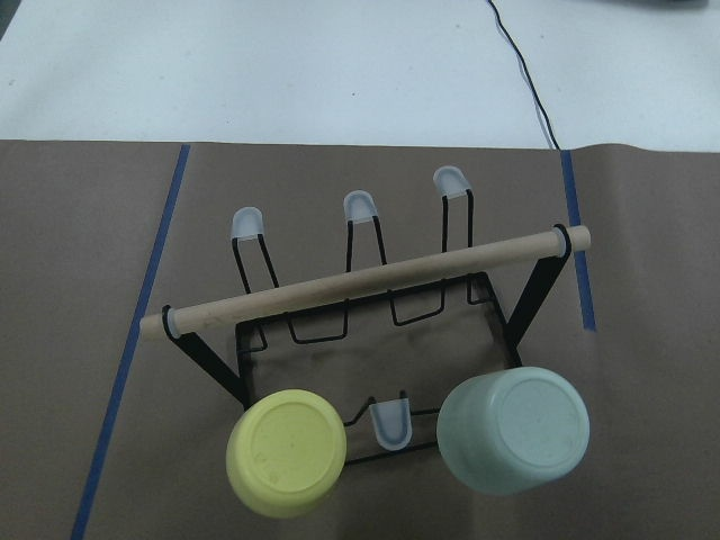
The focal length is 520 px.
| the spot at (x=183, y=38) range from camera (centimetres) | 79.4 |
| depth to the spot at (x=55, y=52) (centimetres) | 79.6 |
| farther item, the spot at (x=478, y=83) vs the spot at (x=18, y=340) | spot at (x=478, y=83) |
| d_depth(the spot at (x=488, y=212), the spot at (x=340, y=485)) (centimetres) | 10.4 |
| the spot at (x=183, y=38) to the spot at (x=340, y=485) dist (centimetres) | 69.7 |
